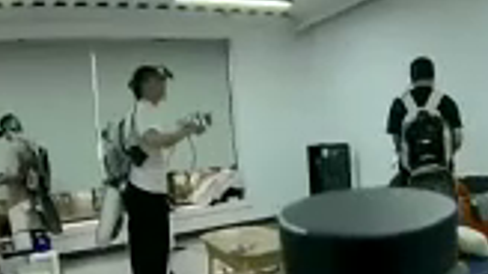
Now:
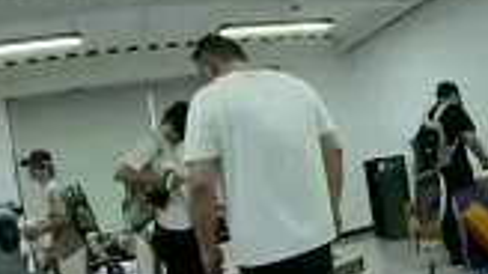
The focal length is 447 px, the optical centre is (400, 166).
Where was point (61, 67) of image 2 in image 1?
[4, 15]
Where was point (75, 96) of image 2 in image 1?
[16, 48]
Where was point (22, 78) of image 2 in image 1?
out of view
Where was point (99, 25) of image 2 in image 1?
out of view
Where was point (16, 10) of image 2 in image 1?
out of view
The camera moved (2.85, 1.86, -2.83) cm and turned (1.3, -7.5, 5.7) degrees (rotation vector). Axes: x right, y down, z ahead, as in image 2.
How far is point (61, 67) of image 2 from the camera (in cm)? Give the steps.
In image 1: (4, 15)
Lens distortion: too large to triangulate
Depth ≈ 405.8 cm
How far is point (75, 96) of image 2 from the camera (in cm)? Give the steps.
In image 1: (16, 48)
Lens distortion: too large to triangulate
Depth ≈ 419.2 cm
